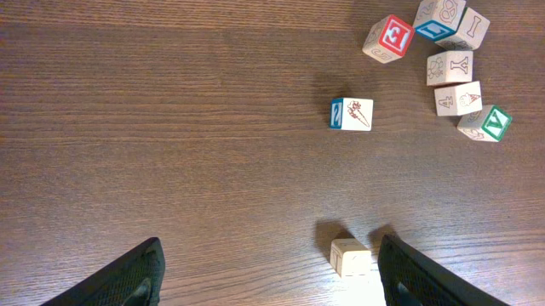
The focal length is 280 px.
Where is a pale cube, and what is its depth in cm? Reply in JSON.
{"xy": [351, 257], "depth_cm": 27.6}
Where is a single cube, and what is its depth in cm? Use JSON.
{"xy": [351, 114], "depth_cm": 25.9}
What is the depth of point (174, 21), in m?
0.250
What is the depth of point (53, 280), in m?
0.254
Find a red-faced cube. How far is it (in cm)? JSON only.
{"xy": [391, 38], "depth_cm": 25.7}
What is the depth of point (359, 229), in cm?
30.9
